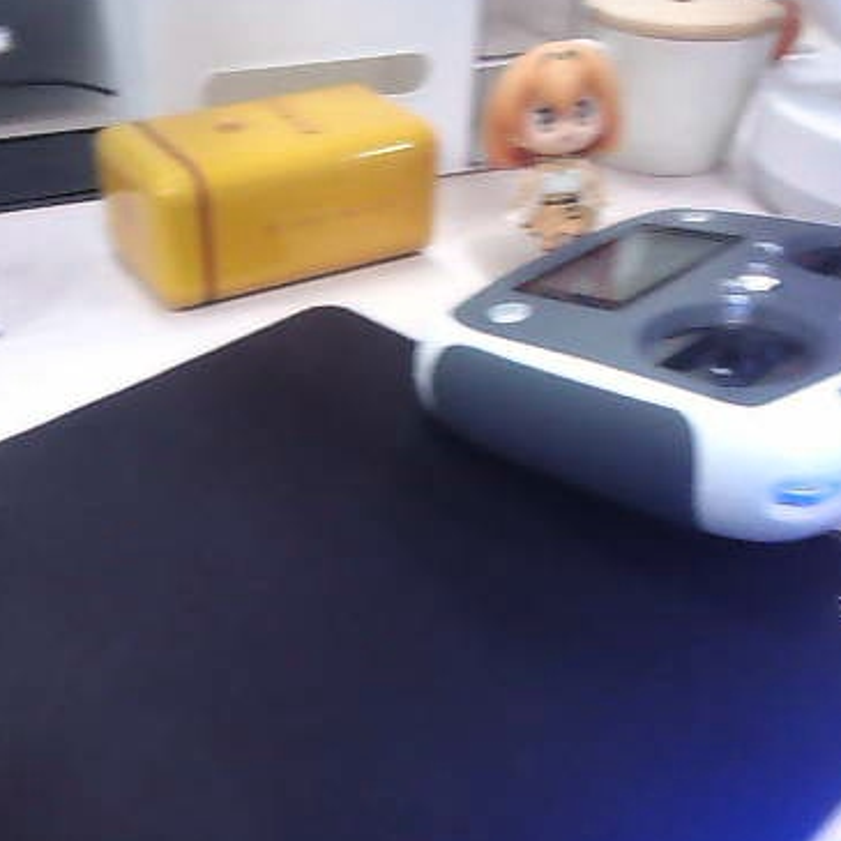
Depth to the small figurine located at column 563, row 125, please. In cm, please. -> 42.9 centimeters
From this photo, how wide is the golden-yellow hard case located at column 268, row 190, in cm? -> 9.0 centimeters
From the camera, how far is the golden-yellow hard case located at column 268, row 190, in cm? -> 44.1 centimeters
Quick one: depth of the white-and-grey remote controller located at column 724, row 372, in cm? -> 30.3 centimeters
